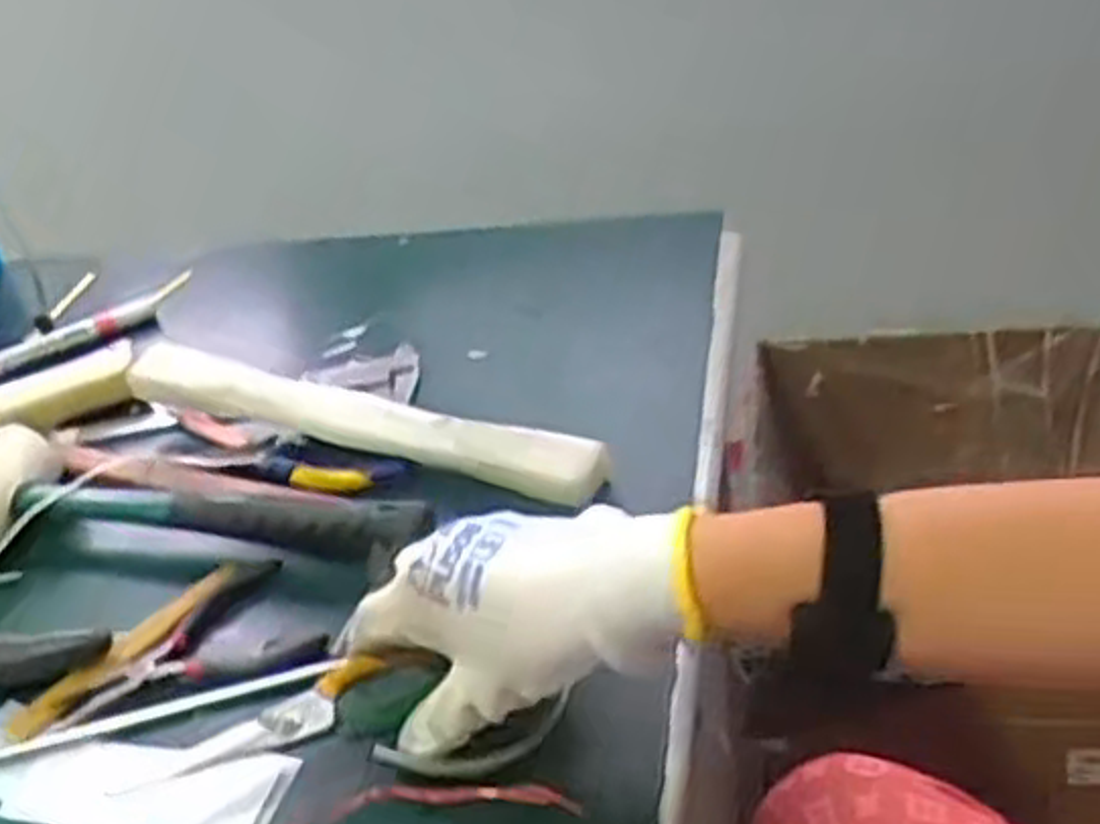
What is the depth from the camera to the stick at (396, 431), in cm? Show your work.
Edges: (132, 361), (607, 479)
Actual span parallel to the image plane: about 27.3 cm
Apparent span = sqrt((607 - 132)^2 + (479 - 361)^2) = 489 px
Focal length: about 1280 px
Depth = focal length * actual span / apparent span = 1280 * 27.3 / 489 = 71.5 cm
